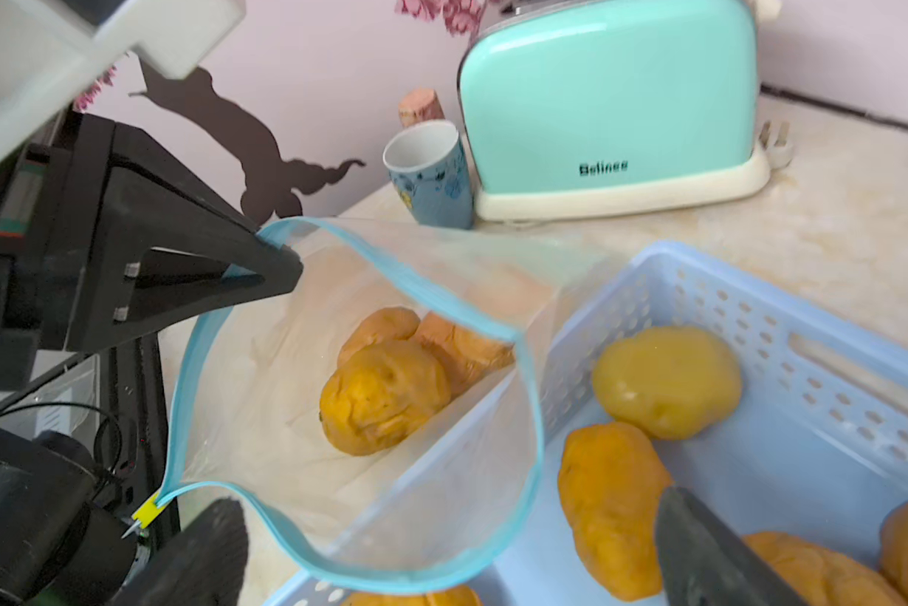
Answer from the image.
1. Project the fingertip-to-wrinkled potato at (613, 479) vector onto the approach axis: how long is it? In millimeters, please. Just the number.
128
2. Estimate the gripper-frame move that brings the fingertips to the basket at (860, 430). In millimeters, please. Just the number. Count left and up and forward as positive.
[-232, -129, 147]
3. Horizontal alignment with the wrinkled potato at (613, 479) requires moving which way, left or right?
right
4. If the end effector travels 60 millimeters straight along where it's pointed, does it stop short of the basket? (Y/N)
Y.
